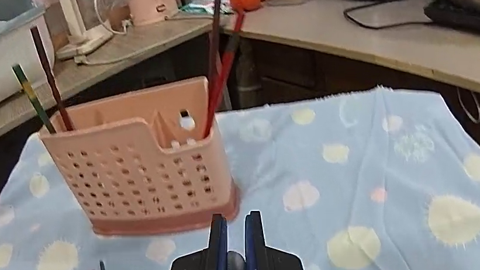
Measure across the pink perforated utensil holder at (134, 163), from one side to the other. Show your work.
Actual size: about 16.0 cm
Edges: (122, 95), (155, 233)
Size in the image = sqrt((155 - 122)^2 + (233 - 95)^2) = 142 px
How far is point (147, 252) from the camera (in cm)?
37.7
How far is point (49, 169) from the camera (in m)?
0.540
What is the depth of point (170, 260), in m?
0.361
